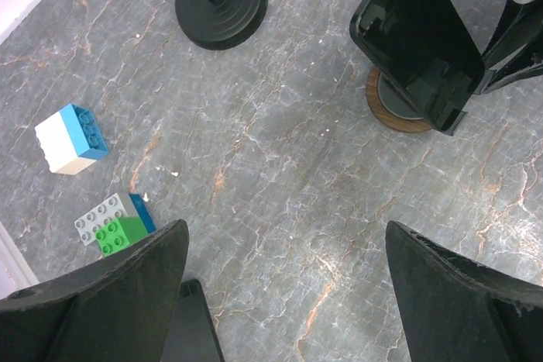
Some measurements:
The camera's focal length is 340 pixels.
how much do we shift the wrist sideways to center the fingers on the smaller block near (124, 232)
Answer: About 16.9 cm to the left, I think.
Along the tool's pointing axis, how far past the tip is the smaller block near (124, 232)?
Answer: 10.2 cm in the pointing direction.
